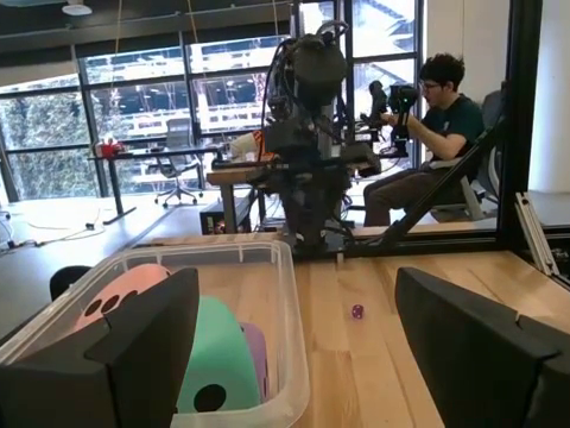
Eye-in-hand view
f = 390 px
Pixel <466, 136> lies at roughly 7.4 ft from the camera.
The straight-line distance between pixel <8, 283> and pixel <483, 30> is 15.8 ft.
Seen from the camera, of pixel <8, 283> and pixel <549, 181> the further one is pixel <549, 181>.
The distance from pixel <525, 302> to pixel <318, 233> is 1.1 ft.
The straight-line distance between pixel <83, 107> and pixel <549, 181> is 16.2 ft.
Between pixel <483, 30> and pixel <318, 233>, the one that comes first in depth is pixel <318, 233>.
